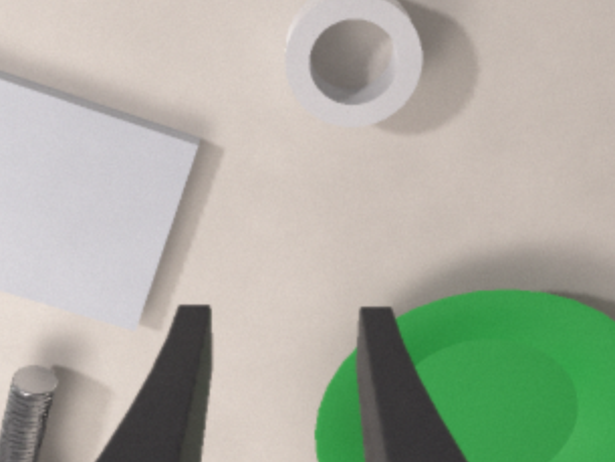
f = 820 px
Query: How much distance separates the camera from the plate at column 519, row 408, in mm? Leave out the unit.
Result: 387
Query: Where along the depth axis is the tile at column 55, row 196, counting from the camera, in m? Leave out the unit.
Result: 0.329
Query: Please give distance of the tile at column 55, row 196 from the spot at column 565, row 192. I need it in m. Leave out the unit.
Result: 0.208
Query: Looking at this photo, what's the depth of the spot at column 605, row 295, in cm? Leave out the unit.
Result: 36.2
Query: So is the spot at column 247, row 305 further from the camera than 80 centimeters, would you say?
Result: No.
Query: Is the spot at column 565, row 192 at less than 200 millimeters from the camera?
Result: No.
